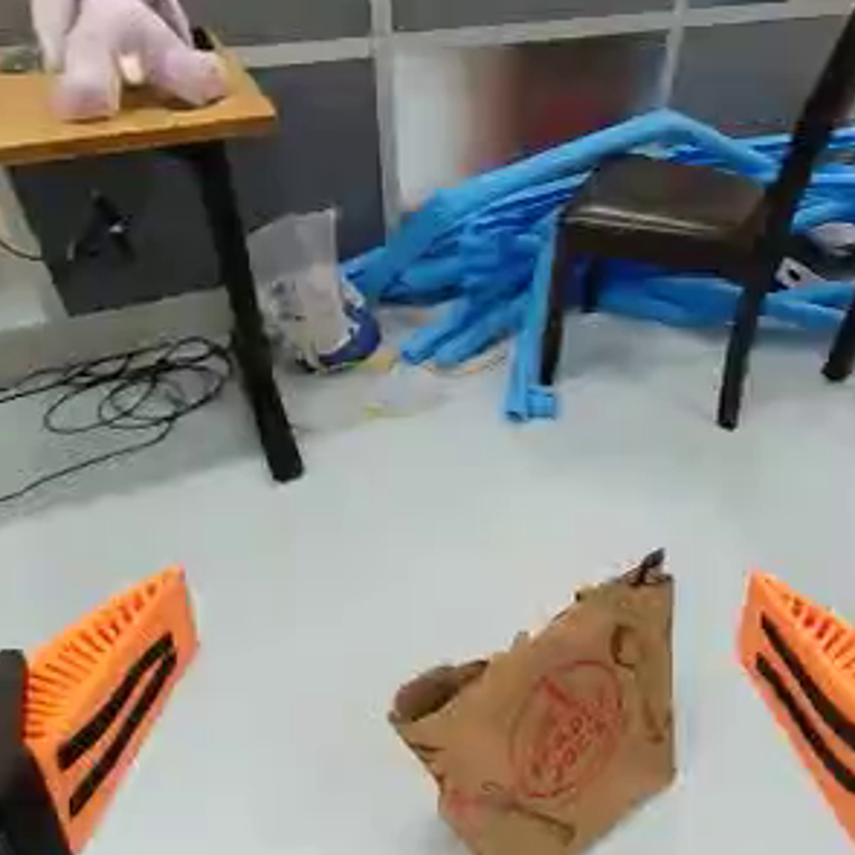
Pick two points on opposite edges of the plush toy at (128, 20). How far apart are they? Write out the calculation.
Actual size ≈ 21.4 cm
Edge pixels: (37, 32), (184, 14)
Size in the image = √((184 − 37)² + (32 − 14)²) = 148 px
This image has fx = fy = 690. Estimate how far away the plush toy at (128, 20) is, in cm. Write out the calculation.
Distance from the camera = focal length × actual size / size in the image = 690 × 21.4 / 148 = 99.8 cm
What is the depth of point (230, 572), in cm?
125.5
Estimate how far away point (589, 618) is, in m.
0.844
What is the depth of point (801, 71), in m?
2.130
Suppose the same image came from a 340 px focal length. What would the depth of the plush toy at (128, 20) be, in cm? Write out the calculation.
Distance from the camera = focal length × actual size / size in the image = 340 × 21.4 / 148 = 49.2 cm
